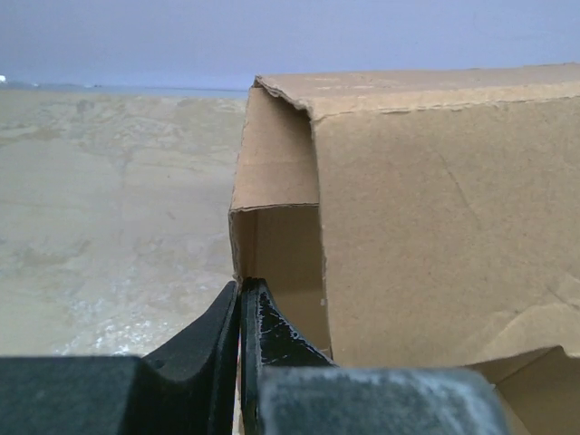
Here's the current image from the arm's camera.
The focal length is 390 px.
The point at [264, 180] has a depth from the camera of 111 mm.
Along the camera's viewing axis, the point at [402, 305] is 102 mm out.
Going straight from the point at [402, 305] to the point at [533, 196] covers 48 mm.
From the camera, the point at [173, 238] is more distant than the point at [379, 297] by 285 mm.
